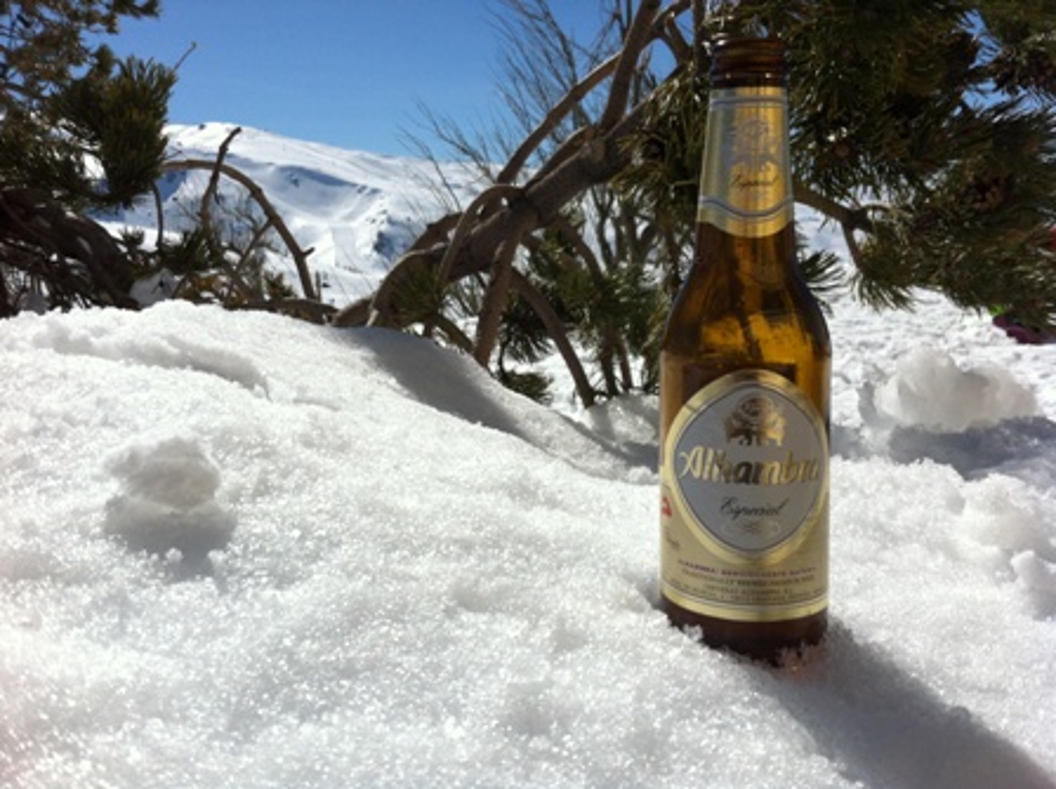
What's the actual width across the bottle label located at (746,502)? Answer in cm. Number only.
5.8
Would a ruler show the gold foil neck wrap as wider than 7 centimetres? Return a boolean.
False
What would a ruler say the gold foil neck wrap is, lengthwise? Answer in cm. Number only.
5.4
Next: overall length of the bottle label located at (746,502). Answer in cm. Number only.
8.8
how far apart the bottle label located at (746,502) and the gold foil neck wrap located at (746,163)
Answer in cm. Number only.
12.3
